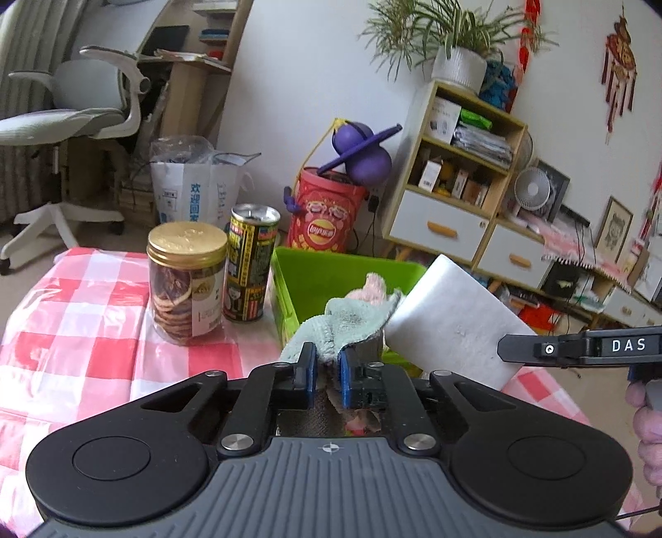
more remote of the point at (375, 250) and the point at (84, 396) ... The point at (375, 250).
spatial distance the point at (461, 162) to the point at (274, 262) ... 1.073 m.
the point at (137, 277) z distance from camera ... 0.362 m.
